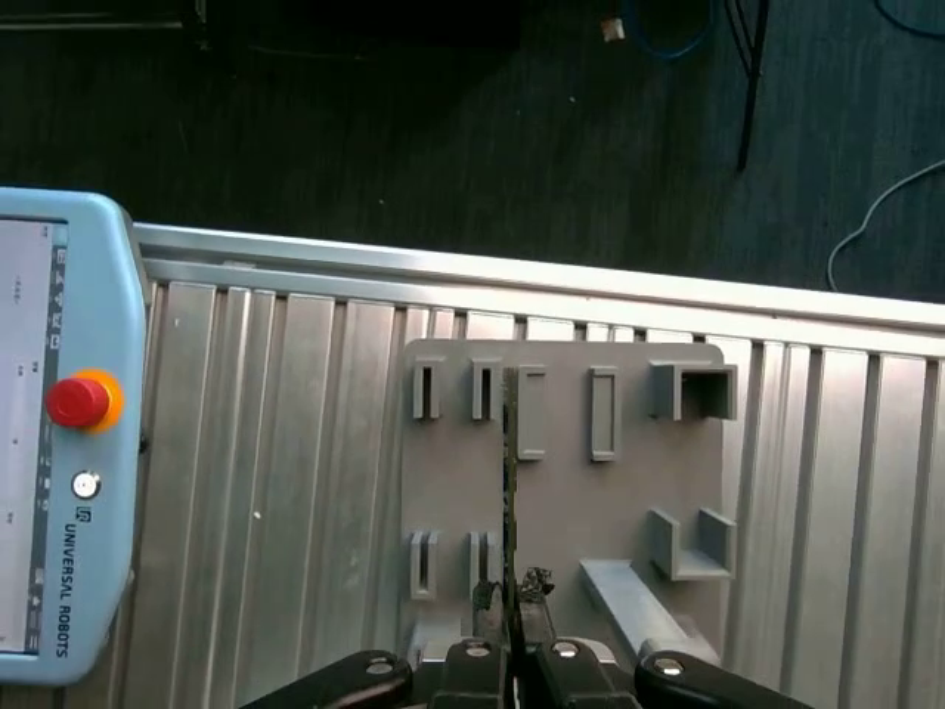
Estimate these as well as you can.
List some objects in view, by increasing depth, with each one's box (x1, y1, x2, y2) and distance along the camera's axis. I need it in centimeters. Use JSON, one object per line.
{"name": "gray plastic fixture board", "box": [400, 340, 737, 657], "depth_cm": 37.7}
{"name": "gray metal bar", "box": [136, 223, 945, 332], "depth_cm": 37.9}
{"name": "blue cable", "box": [623, 0, 718, 62], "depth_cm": 119.2}

